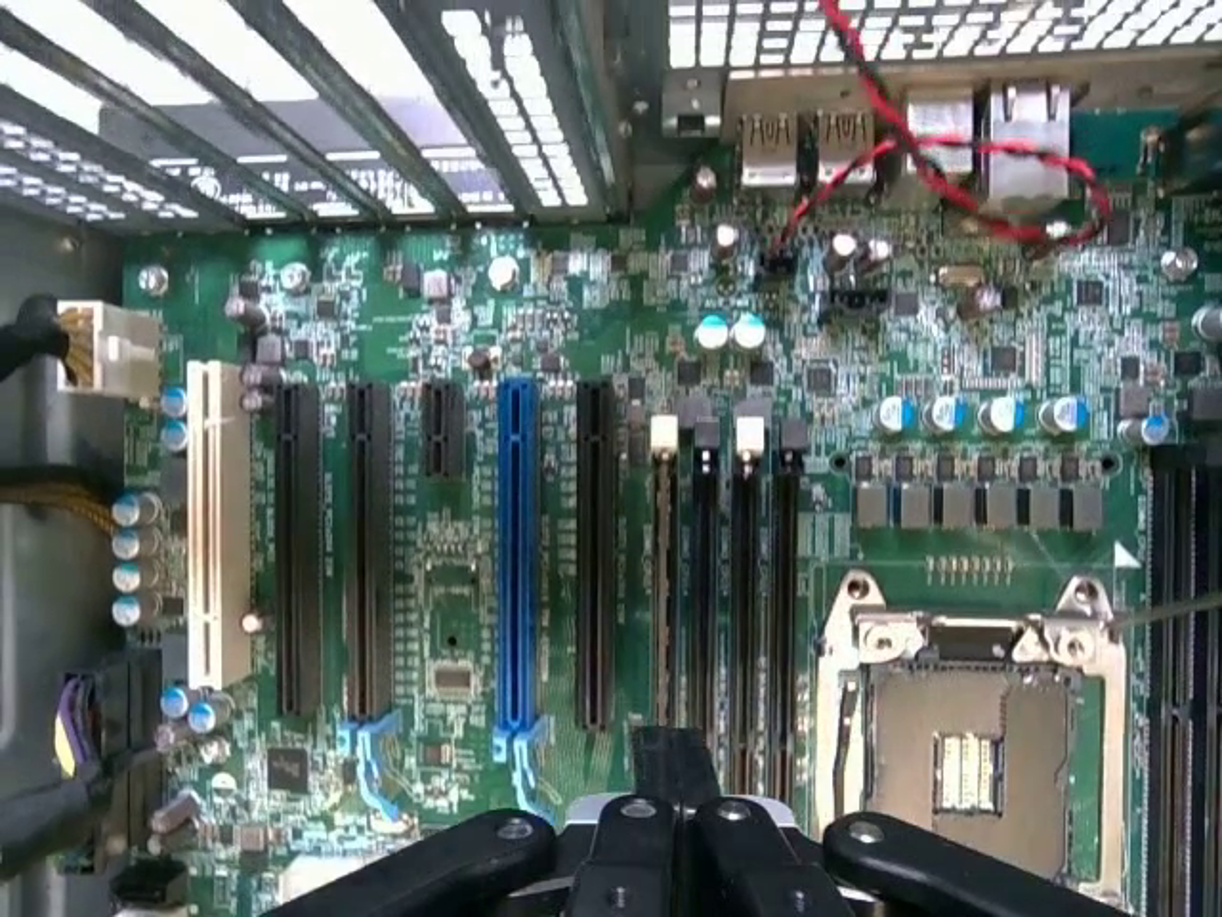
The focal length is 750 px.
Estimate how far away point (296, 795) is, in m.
0.210
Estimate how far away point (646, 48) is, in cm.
15.1
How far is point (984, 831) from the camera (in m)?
0.191
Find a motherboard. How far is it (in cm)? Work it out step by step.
Location: (520, 495)
Opposite edges: (155, 519), (1151, 510)
Size in pixels = √((1151 - 155)² + (519 - 510)²) = 996 px
True size ≈ 26.6 cm
Depth = focal length · true size / size in pixels = 750 · 26.6 / 996 = 20.0 cm
